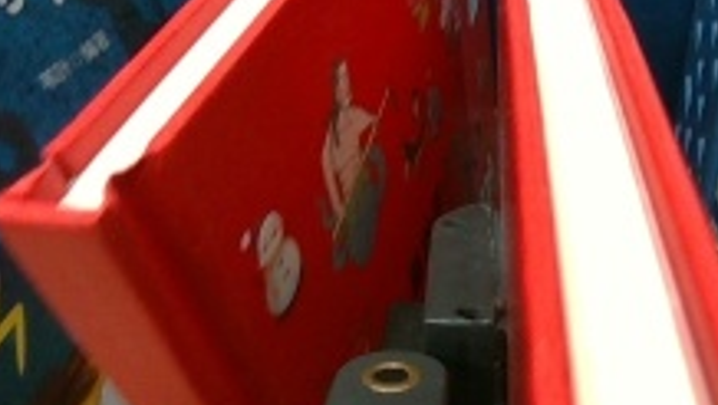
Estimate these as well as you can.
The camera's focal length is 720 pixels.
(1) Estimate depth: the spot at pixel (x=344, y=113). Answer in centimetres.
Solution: 9.4 centimeters
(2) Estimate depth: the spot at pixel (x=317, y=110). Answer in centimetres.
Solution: 8.7 centimeters
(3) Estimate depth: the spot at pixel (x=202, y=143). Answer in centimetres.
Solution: 6.4 centimeters
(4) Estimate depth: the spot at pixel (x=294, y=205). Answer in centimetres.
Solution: 8.1 centimeters
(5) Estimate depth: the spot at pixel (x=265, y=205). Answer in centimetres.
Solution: 7.5 centimeters
